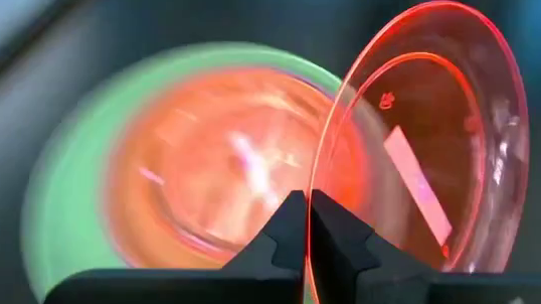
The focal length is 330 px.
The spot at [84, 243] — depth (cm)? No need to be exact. 21 cm
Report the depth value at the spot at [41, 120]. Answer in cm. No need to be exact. 26 cm
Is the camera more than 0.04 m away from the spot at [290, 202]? Yes
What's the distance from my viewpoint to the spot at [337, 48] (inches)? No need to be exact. 13 in
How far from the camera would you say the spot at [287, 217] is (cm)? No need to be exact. 8 cm
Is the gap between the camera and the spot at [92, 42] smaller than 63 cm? Yes
